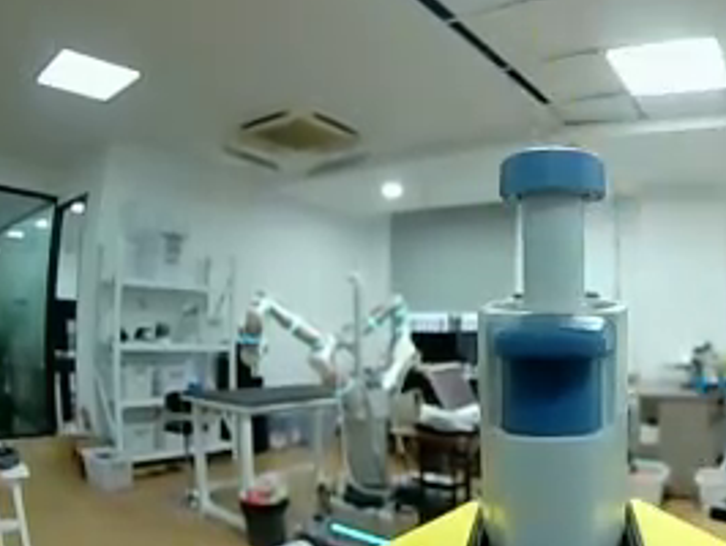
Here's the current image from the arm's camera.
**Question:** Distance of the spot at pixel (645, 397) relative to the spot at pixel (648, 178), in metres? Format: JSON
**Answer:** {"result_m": 2.02}

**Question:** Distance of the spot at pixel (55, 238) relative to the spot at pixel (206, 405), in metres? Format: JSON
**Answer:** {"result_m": 3.36}

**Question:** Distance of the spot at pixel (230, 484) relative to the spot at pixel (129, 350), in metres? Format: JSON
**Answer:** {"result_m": 1.40}

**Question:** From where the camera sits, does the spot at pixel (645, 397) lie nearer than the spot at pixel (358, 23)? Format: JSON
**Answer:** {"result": false}

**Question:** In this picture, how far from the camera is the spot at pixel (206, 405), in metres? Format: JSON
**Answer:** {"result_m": 3.21}

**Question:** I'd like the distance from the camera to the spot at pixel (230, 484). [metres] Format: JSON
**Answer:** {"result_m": 3.79}

